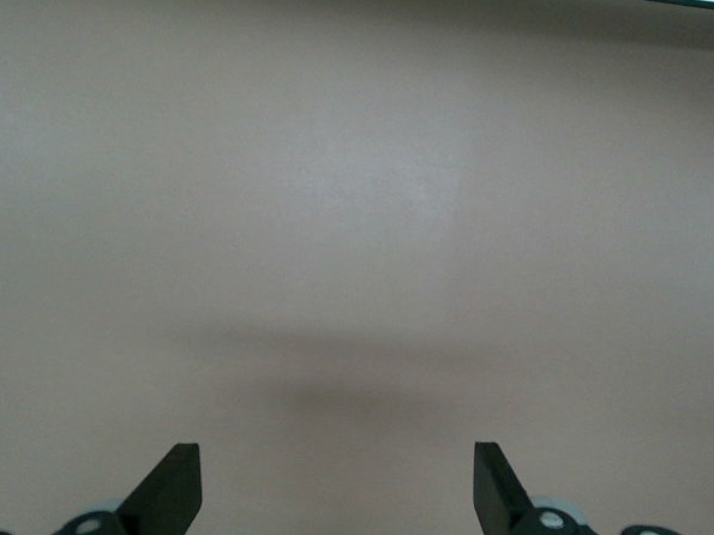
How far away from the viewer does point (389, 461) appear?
61.2 centimetres

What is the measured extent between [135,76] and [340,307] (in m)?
0.389

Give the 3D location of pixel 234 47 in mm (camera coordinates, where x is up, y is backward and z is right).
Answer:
(275, -585, -152)

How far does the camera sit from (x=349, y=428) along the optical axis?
61.1 cm

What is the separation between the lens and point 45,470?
621 mm

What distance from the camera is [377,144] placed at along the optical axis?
0.589 metres

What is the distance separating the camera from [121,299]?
60.7 centimetres

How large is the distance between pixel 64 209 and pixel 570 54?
672mm

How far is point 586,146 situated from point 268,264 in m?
0.433

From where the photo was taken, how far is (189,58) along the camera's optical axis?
1.927 feet

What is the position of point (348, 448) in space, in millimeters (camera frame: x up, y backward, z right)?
(-240, -612, -11)

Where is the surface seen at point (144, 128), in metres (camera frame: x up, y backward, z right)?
(0.175, -0.593, -0.268)

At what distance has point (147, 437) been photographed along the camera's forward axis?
2.023 ft

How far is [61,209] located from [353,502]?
54.0 centimetres

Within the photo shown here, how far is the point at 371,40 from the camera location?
1.909 feet

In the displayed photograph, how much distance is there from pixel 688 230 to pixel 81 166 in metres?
0.784

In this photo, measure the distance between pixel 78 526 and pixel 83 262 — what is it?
58.3cm

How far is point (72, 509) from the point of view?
0.623 m

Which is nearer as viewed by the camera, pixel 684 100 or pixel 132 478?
pixel 684 100
